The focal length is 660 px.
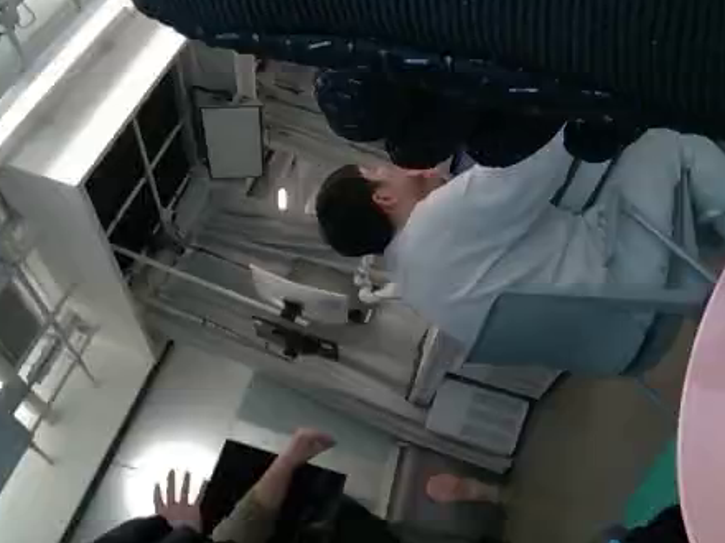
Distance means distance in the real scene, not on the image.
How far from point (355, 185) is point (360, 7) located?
4.221 ft

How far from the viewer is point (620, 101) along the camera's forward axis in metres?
0.072

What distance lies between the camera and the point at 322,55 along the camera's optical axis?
8.4cm

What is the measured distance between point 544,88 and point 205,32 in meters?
0.044

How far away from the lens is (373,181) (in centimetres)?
136.5

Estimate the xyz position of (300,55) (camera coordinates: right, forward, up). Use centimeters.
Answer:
(-0.8, 8.6, 2.8)

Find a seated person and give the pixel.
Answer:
[506,239]

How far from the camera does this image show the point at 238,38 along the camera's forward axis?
86mm

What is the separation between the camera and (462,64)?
0.076 m

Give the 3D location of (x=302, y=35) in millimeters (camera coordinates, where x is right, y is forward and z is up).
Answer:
(-7, 82, 30)

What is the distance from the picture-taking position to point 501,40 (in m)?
0.072

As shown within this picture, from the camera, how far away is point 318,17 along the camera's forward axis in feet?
0.261

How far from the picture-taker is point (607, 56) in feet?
0.225
